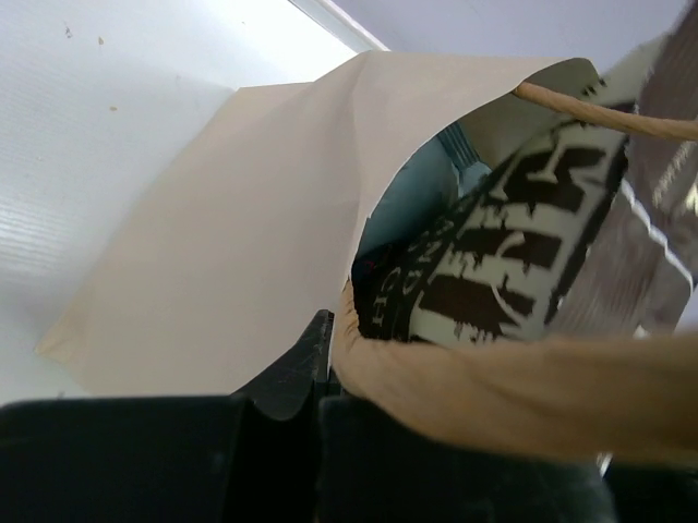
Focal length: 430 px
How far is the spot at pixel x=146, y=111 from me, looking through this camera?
32.4 centimeters

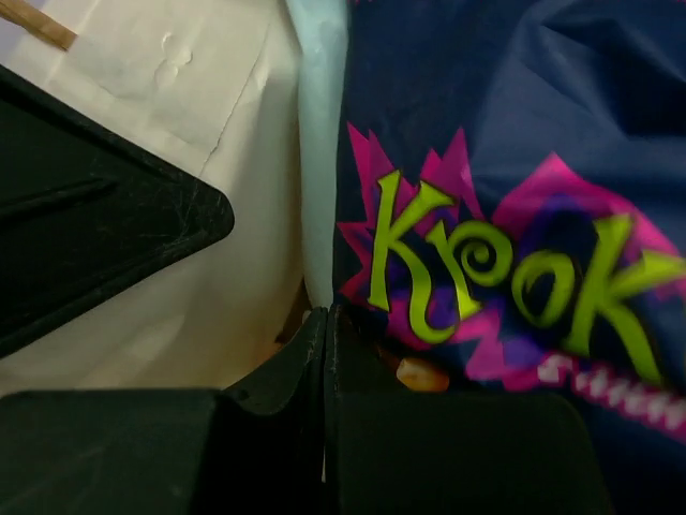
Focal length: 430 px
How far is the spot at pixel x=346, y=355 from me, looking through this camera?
9.7 centimeters

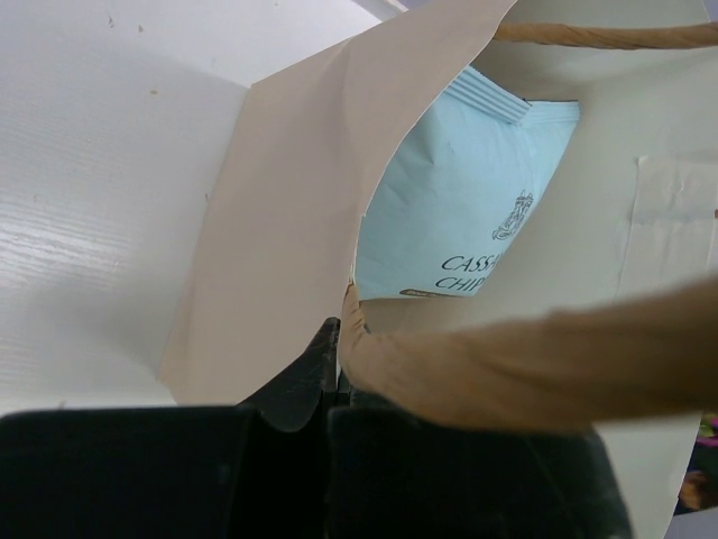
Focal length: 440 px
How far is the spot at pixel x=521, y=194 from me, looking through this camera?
22.0 centimeters

